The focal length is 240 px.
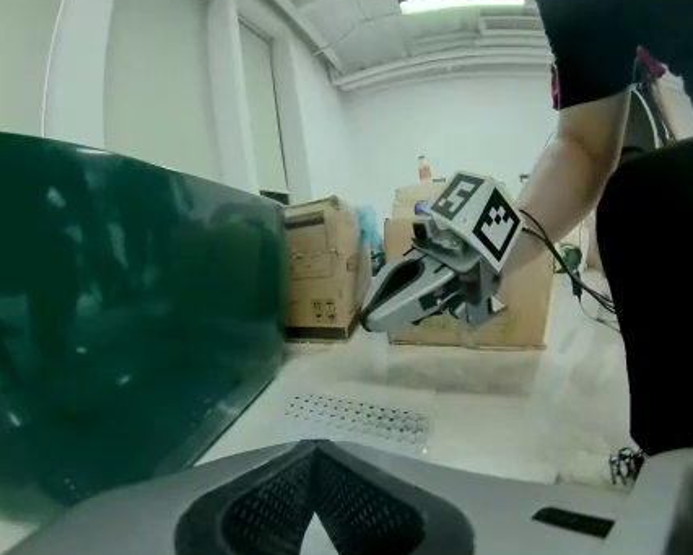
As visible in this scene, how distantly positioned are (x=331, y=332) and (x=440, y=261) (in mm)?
759

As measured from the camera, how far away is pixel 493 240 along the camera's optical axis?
22.1cm

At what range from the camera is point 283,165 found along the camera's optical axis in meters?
2.157

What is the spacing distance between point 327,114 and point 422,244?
2.999m

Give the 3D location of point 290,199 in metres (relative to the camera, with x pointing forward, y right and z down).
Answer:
(2.229, -0.504, -0.735)

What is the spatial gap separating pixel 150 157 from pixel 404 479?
150.2 centimetres

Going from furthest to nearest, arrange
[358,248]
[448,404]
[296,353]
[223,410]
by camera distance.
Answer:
[358,248]
[296,353]
[448,404]
[223,410]

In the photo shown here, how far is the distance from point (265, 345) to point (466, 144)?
3540 millimetres

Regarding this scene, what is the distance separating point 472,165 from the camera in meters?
3.026

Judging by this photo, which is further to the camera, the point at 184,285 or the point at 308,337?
the point at 308,337

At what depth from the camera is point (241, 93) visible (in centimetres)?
134.5

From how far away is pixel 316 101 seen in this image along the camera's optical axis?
2383mm

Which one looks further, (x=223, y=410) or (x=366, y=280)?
(x=366, y=280)

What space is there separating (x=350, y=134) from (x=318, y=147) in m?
1.243

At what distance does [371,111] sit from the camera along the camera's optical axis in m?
3.187

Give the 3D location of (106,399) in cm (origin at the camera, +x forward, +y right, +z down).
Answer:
(19.6, -29.9, 14.5)

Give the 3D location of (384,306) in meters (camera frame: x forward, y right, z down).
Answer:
(0.255, 0.040, 0.030)

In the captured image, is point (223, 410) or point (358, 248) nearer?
point (223, 410)

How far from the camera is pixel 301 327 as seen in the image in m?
0.989

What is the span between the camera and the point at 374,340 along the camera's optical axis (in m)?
0.958

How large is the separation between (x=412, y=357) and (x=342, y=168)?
8.712 feet

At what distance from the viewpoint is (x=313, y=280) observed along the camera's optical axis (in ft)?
3.068

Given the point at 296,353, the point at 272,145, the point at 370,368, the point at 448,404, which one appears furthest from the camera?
the point at 272,145
